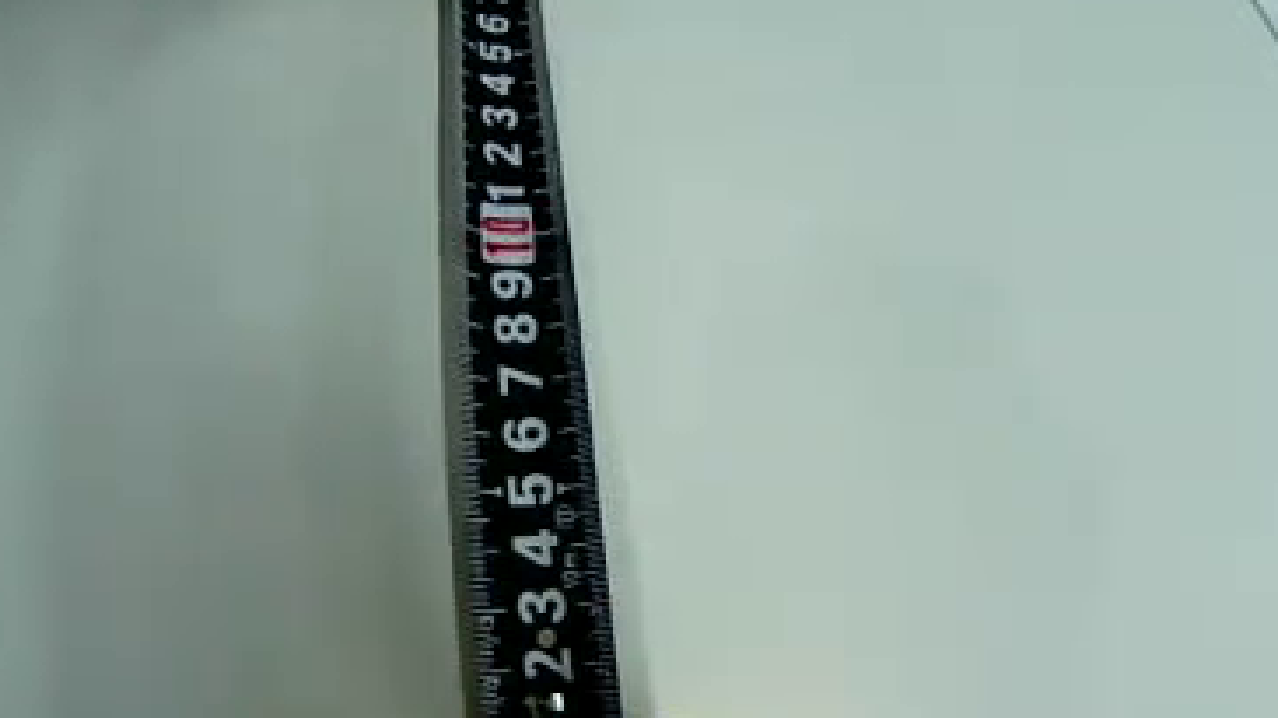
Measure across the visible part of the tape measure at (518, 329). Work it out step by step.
True span ≈ 2.1 cm
Opposite edges: (457, 336), (575, 324)
Span in the image = √((575 - 457)² + (336 - 324)²) = 119 px
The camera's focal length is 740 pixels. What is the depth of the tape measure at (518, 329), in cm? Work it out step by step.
Depth = focal length · true span / span in the image = 740 · 2.1 / 119 = 13.1 cm
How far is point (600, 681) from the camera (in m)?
0.115
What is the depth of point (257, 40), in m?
0.175
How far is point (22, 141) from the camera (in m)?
0.170
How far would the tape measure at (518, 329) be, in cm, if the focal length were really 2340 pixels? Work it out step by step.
Depth = focal length · true span / span in the image = 2340 · 2.1 / 119 = 41.3 cm
